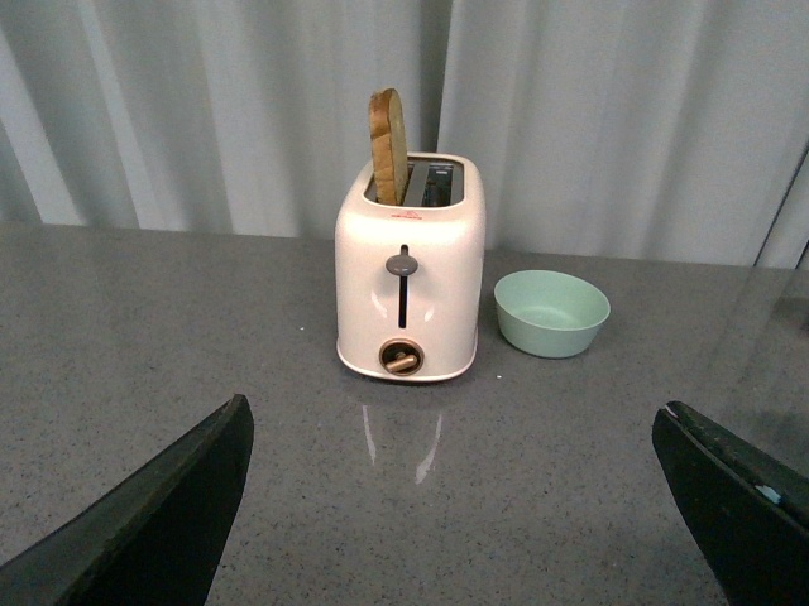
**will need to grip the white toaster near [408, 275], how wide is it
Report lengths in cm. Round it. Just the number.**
12

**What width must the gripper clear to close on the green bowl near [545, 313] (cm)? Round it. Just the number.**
11

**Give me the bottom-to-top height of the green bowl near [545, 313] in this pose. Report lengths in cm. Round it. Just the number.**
5

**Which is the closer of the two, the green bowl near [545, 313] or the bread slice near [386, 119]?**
bread slice

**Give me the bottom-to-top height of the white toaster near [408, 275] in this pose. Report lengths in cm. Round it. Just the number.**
17

